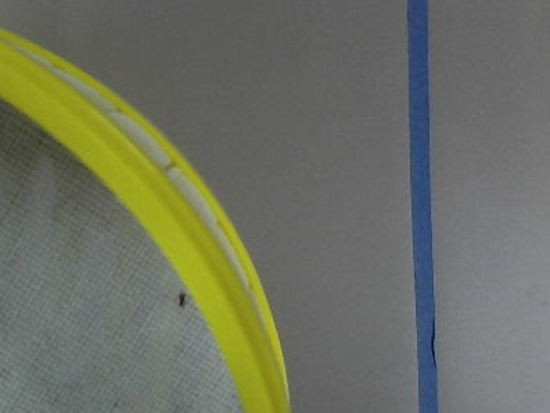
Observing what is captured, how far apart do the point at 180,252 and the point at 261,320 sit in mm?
20

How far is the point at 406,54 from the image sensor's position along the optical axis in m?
0.316

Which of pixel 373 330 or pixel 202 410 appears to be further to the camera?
pixel 373 330

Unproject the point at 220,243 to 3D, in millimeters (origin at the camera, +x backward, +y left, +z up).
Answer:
(-114, 10, -7)

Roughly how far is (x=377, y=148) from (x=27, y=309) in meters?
0.205

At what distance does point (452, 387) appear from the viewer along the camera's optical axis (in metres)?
0.331

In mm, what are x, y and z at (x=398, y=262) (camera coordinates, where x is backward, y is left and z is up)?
(-323, -61, -28)

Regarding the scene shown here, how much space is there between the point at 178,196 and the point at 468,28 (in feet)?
0.836

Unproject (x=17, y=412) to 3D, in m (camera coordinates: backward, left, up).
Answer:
(-0.158, 0.066, -0.053)

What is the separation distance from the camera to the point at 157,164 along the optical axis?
0.109 metres

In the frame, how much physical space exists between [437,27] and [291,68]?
0.074m

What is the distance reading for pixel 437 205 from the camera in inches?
12.75

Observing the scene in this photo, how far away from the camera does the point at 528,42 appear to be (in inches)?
12.77

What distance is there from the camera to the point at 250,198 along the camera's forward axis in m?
0.310

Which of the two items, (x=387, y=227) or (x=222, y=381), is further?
(x=387, y=227)

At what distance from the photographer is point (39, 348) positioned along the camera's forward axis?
15.6 centimetres

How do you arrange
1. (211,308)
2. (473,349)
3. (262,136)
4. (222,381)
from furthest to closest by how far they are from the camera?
(473,349) → (262,136) → (222,381) → (211,308)

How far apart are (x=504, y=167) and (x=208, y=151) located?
148mm

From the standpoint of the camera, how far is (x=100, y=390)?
0.156 meters

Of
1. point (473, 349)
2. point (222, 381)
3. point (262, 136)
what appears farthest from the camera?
point (473, 349)

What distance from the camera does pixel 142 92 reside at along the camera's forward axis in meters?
0.299

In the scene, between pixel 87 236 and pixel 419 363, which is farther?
pixel 419 363

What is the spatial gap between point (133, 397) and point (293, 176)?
0.175m
